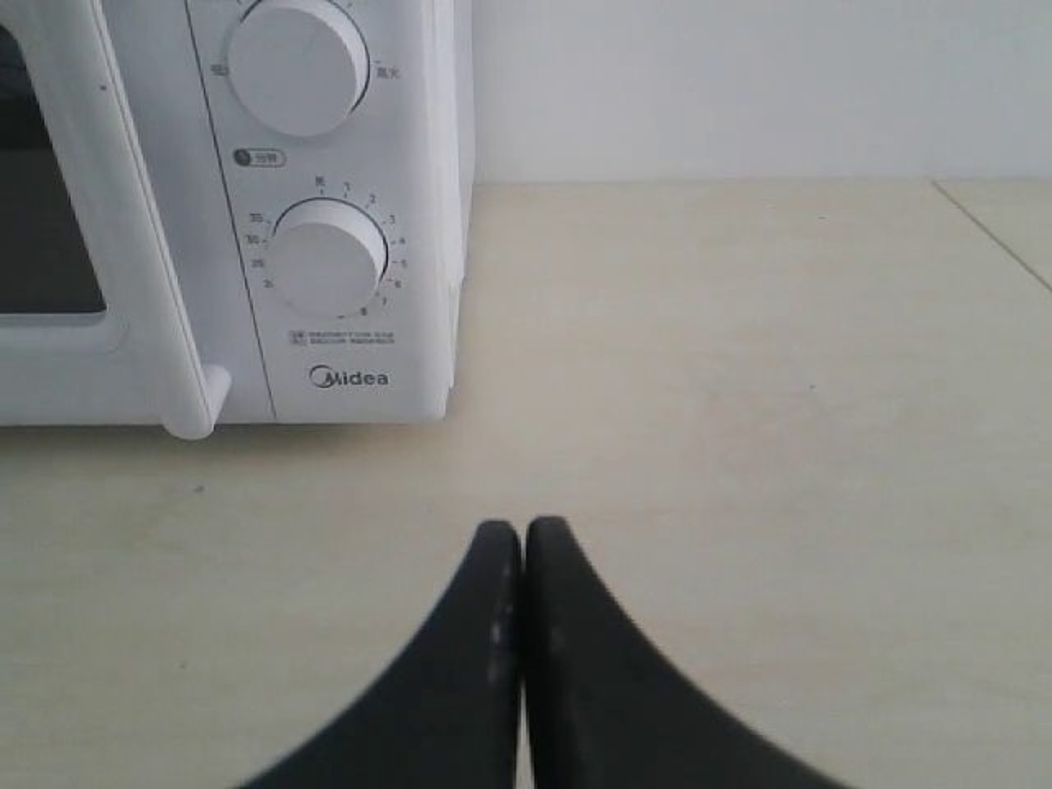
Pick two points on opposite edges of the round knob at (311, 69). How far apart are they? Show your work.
Real size ≈ 4.6 cm
Opposite edges: (229, 69), (367, 69)
Apparent size = 367 - 229 = 138 px
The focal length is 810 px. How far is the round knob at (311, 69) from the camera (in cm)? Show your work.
Distance from the camera = focal length · real size / apparent size = 810 · 4.6 / 138 = 27.0 cm
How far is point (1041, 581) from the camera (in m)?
0.336
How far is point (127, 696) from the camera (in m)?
0.293
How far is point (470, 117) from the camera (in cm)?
55.3
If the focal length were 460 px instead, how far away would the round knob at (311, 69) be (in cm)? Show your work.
Distance from the camera = focal length · real size / apparent size = 460 · 4.6 / 138 = 15.3 cm
